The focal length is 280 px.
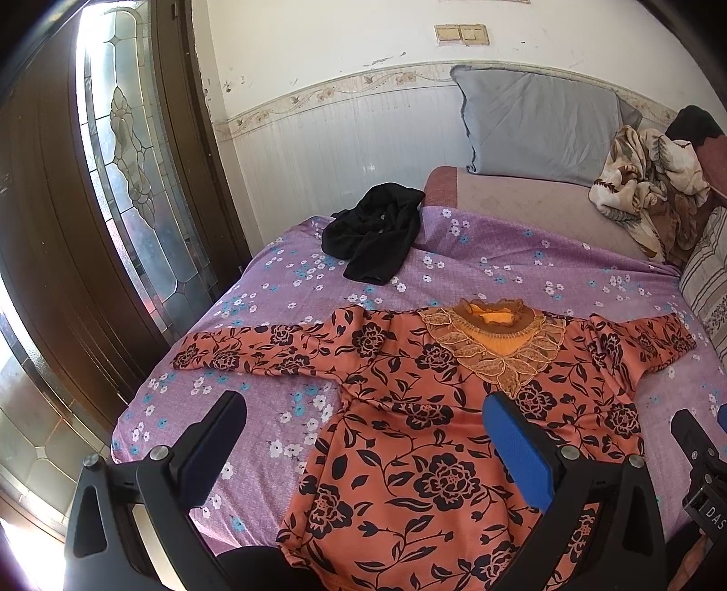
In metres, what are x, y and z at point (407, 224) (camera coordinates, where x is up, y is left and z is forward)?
(0.241, -0.125, 0.735)

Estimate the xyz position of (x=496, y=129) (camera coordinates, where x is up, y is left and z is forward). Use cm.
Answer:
(52.6, -38.9, 60.7)

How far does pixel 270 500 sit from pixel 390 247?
1.994 feet

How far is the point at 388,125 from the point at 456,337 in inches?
30.59

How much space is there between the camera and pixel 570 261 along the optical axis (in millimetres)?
560

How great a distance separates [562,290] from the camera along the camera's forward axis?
51.9 centimetres

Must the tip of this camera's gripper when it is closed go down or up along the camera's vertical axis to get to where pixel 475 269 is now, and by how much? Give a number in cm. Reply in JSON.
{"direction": "up", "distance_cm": 13.7}

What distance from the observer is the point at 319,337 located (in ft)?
1.69

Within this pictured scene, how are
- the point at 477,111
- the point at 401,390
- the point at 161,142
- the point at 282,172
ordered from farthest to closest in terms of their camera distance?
the point at 282,172 > the point at 161,142 > the point at 477,111 > the point at 401,390

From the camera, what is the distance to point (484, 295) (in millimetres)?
556

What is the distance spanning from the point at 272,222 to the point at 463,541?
1.33 metres

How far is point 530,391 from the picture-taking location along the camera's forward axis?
0.35m

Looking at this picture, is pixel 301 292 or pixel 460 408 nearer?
pixel 460 408

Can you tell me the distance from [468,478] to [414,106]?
3.295 feet

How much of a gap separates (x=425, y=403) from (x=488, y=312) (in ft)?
0.77

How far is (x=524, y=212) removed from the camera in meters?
0.60

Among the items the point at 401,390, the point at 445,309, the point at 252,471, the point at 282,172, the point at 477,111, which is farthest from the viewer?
the point at 282,172

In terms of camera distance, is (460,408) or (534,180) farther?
(534,180)

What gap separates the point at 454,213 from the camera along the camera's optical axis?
657 mm

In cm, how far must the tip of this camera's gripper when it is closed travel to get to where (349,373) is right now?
28.8

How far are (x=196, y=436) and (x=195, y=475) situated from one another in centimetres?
1.4

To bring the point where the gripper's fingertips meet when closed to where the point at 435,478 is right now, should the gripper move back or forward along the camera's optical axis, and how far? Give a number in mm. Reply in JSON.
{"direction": "forward", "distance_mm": 143}

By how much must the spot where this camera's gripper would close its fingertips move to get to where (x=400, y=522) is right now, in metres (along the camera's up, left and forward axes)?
(-0.192, -0.042, 0.106)

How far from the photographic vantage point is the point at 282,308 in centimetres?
63.4

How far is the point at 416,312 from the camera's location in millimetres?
522

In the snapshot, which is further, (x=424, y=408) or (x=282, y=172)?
(x=282, y=172)

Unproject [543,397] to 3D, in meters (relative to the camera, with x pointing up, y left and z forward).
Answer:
(-0.125, -0.266, 0.332)
